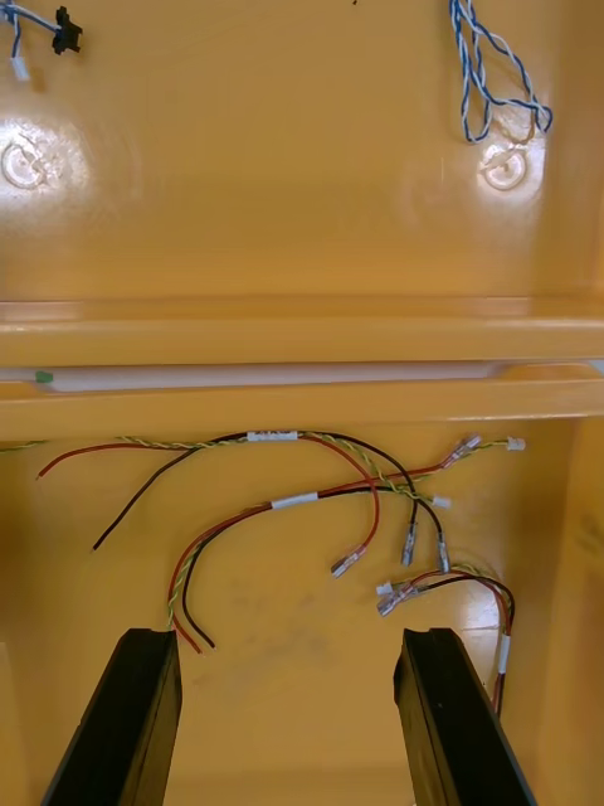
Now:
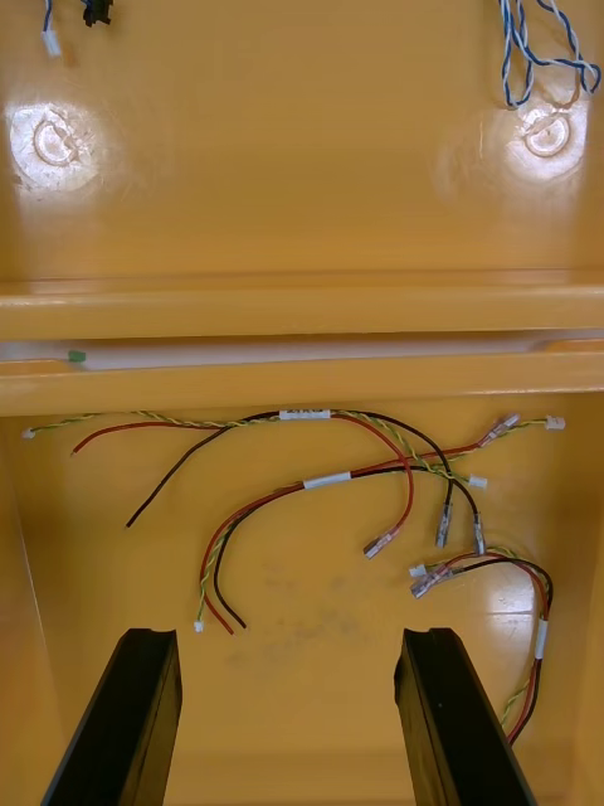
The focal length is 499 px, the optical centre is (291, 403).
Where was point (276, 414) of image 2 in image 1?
[244, 436]
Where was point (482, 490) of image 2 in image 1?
[446, 509]
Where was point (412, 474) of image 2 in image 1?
[377, 494]
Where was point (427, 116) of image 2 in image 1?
[390, 149]
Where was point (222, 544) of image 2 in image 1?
[190, 564]
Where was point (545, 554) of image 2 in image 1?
[507, 571]
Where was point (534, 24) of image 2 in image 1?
[491, 66]
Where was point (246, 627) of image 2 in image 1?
[214, 647]
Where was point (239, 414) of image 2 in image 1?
[207, 436]
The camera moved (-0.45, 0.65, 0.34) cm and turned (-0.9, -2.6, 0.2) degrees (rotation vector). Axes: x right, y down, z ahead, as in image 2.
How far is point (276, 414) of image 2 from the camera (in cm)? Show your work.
In image 1: (244, 436)
Lens distortion: small
Corrected for the turn = (244, 436) rotated by (0.9, 2.6, -0.2) degrees = (267, 428)
Disparity in y = 428 - 414 = 14 px
Pixels from centre = 428 - 403 = 25 px
Depth = (focal length * move down - pixels from centre * move ahead) / disparity = (499 * 0.65 - 25 * 0.34) / 14 = (324.35 - 8.5) / 14 = 315.85 / 14 = 22.6 cm
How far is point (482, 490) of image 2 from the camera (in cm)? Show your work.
In image 1: (446, 509)
Lens distortion: small
Corrected for the turn = (446, 509) rotated by (0.9, 2.6, -0.2) degrees = (471, 502)
Disparity in y = 502 - 490 = 12 px
Pixels from centre = 502 - 403 = 99 px
Depth = (focal length * move down - pixels from centre * move ahead) / disparity = (499 * 0.65 - 99 * 0.34) / 12 = (324.35 - 33.66) / 12 = 290.69 / 12 = 24.2 cm
